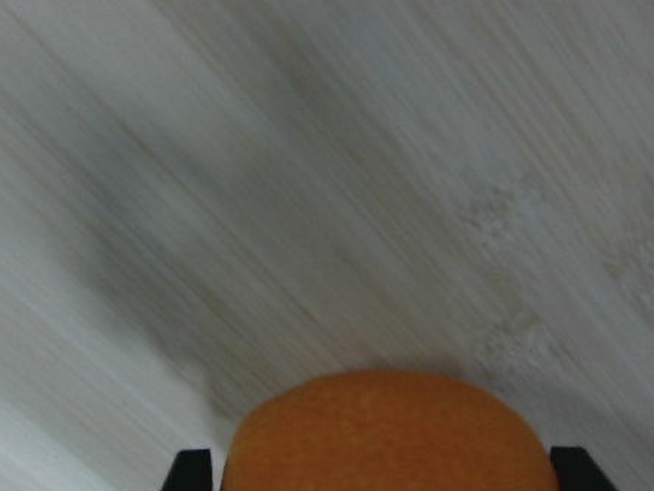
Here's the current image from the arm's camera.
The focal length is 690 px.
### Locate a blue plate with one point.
No blue plate in view, so I can't say.

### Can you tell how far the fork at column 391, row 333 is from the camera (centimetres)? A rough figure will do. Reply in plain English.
I don't see any fork in this image.

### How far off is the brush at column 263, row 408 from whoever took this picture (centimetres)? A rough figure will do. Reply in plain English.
I can't find the brush in this picture.

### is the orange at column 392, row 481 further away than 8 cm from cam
yes

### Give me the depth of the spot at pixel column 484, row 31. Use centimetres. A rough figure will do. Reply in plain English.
The depth is 14 cm.

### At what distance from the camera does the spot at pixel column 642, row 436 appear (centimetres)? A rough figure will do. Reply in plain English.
Roughly 18 cm from the viewpoint.

